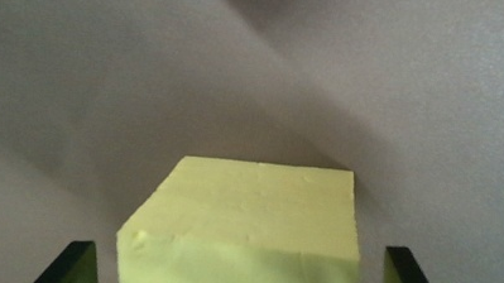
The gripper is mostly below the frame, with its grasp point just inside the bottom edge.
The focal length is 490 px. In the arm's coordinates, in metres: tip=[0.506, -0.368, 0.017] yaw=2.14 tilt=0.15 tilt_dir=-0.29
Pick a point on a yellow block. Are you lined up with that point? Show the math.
Yellow block: at (239, 278)
Where the gripper would land: (241, 271)
Gap right in the picture: about 0.006 m
Gap up in the picture: about 0.019 m
Picture right, in the arm's axes = (cos(yaw), sin(yaw)) = (cos(2.14), sin(2.14)) = (-0.539, 0.842)
Picture up, in the arm's axes = (-sin(yaw), cos(yaw)) = (-0.842, -0.539)
Move = gap right * picture right + gap up * picture up = 0.006 * (-0.539, 0.842) + 0.019 * (-0.842, -0.539) = (-0.019, -0.005) m
New position = tip + move = (0.506, -0.368) + (-0.019, -0.005) = (0.487, -0.373) m
Distance to move = sqrt((-0.019)^2 + (-0.005)^2) = 0.01965 m
Lined up (within 0.02 m)? 0.01965 < 0.02, so yes
